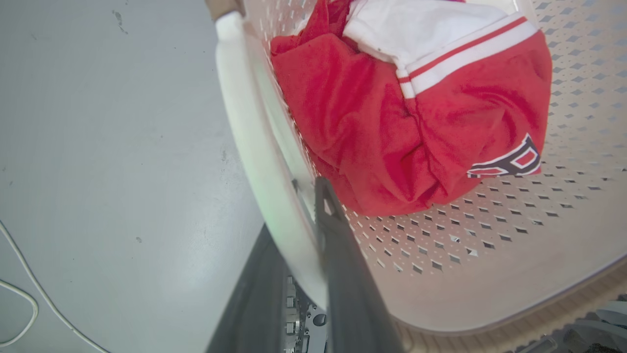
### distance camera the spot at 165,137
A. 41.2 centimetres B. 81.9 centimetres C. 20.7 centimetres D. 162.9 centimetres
A

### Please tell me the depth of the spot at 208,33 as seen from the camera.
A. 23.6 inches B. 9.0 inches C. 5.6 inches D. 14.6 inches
D

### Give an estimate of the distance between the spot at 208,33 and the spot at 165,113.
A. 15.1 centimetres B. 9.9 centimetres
A

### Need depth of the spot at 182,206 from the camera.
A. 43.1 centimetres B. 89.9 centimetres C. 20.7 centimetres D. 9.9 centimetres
A

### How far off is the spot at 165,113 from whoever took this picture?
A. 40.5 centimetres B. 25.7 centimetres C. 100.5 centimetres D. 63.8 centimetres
A

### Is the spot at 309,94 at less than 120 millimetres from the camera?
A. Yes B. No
B

